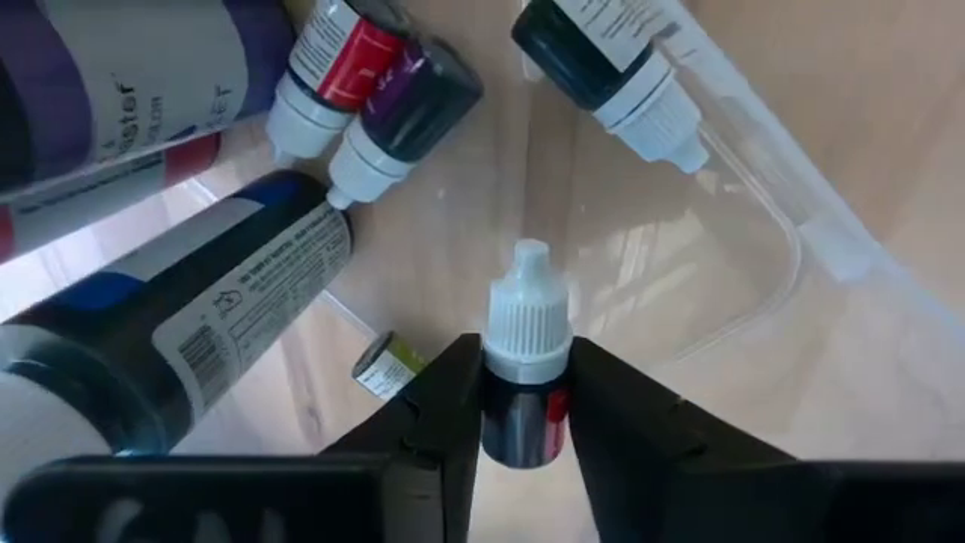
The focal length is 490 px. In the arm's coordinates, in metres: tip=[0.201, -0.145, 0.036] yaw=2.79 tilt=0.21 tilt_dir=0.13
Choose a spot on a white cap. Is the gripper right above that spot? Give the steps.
White cap: pixel (528, 338)
Going straight down, the gripper lands at: (531, 361)
Gap right in the image ≈ 0.001 m
Gap up in the image ≈ 0.016 m
Image right, in the arm's axes = (cos(yaw), sin(yaw)) = (cos(2.79), sin(2.79)) = (-0.939, 0.344)
Image up, in the arm's axes = (-sin(yaw), cos(yaw)) = (-0.344, -0.939)
Move = gap right × image right + gap up × image up = 0.001 × (-0.939, 0.344) + 0.016 × (-0.344, -0.939) = (-0.006, -0.015) m
Target = tip + move = (0.201, -0.145) + (-0.006, -0.015) = (0.195, -0.160) m
Length of the move = √((-0.006)² + (-0.015)²) = 0.016 m
Lined up (within 0.02 m)? 0.016 < 0.02, so yes
